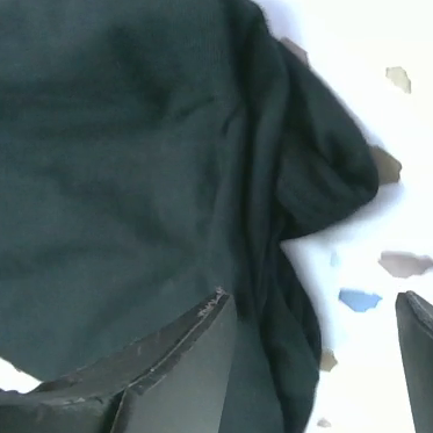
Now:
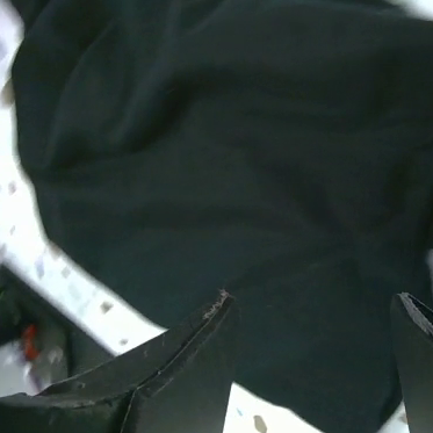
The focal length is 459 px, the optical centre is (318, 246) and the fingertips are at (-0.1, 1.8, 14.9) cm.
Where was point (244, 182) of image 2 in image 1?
[65, 213]
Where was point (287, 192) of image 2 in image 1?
[110, 214]
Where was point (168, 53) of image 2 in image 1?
out of view
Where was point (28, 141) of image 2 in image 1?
out of view
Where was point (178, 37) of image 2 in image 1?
out of view
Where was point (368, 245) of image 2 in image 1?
[202, 256]
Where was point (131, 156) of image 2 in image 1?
out of view
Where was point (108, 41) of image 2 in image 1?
out of view
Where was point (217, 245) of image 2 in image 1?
[67, 286]
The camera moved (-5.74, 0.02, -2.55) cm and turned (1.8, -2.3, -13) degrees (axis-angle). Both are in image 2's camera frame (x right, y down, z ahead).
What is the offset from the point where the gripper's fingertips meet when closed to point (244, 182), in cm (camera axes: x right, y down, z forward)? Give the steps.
Same point in image 1: (65, 213)
Lens distortion: small
With the camera's turn undone = (65, 213) rotated by (-1.8, 2.3, 13) degrees = (101, 175)
Disparity in x = 101 - 244 = -143 px
Pixels from centre = 101 - 318 = -217 px
Depth = (focal length · move right - pixels from centre · move ahead) / disparity = (459 · (-5.74) - (-217) · (-2.55)) / (-143) = (-2634.66 - 553.35) / (-143) = -3188.01 / (-143) = 22.3 cm
Right of the camera = (x - centre x) · depth / focal length = (244 - 318) · 22.3 / 459 = -3.6 cm
Down from the camera = (y - centre y) · depth / focal length = (182 - 246) · 22.3 / 459 = -3.1 cm
Offset = (right, down, depth) - fingertips = (-3.6, -3.1, 22.3) - (-0.1, 1.8, 14.9) = (-3.5, -4.9, 7.4) cm
Between the fingers? no
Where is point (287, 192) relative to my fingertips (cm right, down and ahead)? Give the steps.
Same point in image 1: (110, 214)
Lens distortion: small
With the camera's turn undone = (110, 214) rotated by (-1.8, 2.3, 13) degrees = (143, 186)
Disparity in x = 143 - 287 = -144 px
Pixels from centre = 143 - 318 = -175 px
Depth = (focal length · move right - pixels from centre · move ahead) / disparity = (459 · (-5.74) - (-175) · (-2.55)) / (-144) = (-2634.66 - 446.25) / (-144) = -3080.91 / (-144) = 21.4 cm
Right of the camera = (x - centre x) · depth / focal length = (287 - 318) · 21.4 / 459 = -1.4 cm
Down from the camera = (y - centre y) · depth / focal length = (192 - 246) · 21.4 / 459 = -2.5 cm
Offset = (right, down, depth) - fingertips = (-1.4, -2.5, 21.4) - (-0.1, 1.8, 14.9) = (-1.3, -4.3, 6.5) cm
Between the fingers? no
